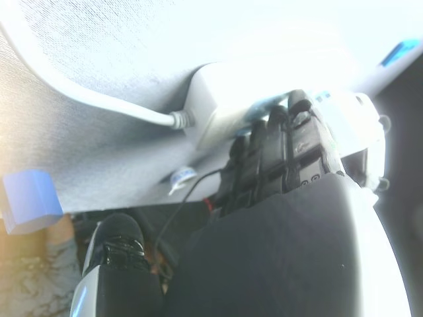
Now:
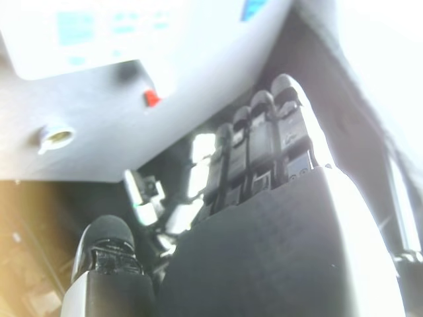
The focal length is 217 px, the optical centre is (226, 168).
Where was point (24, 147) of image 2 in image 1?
[158, 184]
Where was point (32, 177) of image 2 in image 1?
[150, 203]
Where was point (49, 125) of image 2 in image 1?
[182, 168]
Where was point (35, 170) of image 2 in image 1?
[154, 198]
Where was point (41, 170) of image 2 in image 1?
[158, 198]
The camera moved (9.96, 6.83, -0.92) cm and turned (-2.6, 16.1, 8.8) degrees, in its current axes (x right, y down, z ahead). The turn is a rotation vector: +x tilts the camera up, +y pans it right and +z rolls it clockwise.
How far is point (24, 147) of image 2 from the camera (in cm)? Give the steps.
Match in image 1: (158, 184)
Lens distortion: small
Corrected for the turn = (158, 184) rotated by (2.6, -16.1, -8.8) degrees = (86, 192)
Disparity in x = 86 - 24 = 62 px
Pixels from centre = 86 - 226 = -140 px
Depth = (focal length * move right - pixels from centre * move ahead) / disparity = (217 * 9.96 - (-140) * (-0.92)) / 62 = (2161.32 - 128.8) / 62 = 2032.52 / 62 = 32.8 cm
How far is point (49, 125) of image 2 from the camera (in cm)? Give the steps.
Match in image 1: (182, 168)
Lens distortion: small
Corrected for the turn = (182, 168) rotated by (2.6, -16.1, -8.8) degrees = (113, 170)
Disparity in x = 113 - 49 = 64 px
Pixels from centre = 113 - 226 = -113 px
Depth = (focal length * move right - pixels from centre * move ahead) / disparity = (217 * 9.96 - (-113) * (-0.92)) / 64 = (2161.32 - 103.96) / 64 = 2057.36 / 64 = 32.1 cm
